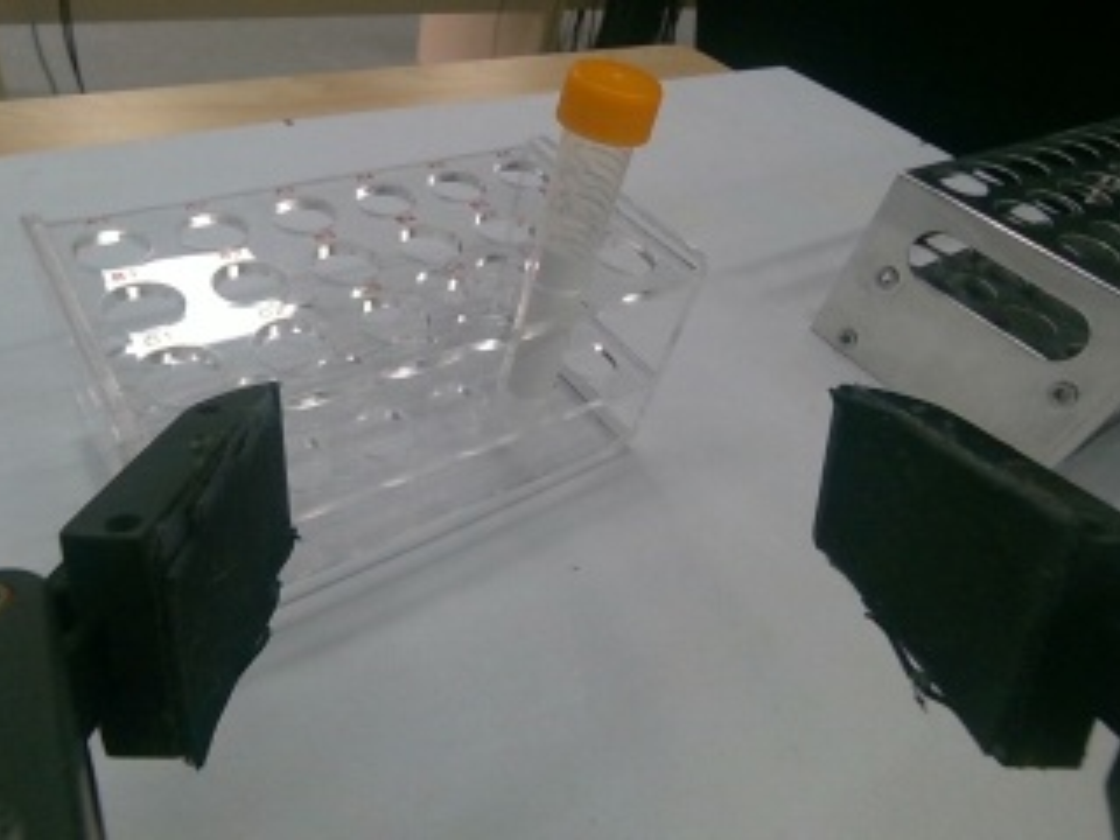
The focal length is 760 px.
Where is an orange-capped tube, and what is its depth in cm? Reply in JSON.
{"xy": [614, 92], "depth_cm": 15.5}
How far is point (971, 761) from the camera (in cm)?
19.4
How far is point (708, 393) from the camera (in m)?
0.283
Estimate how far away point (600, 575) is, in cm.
21.8
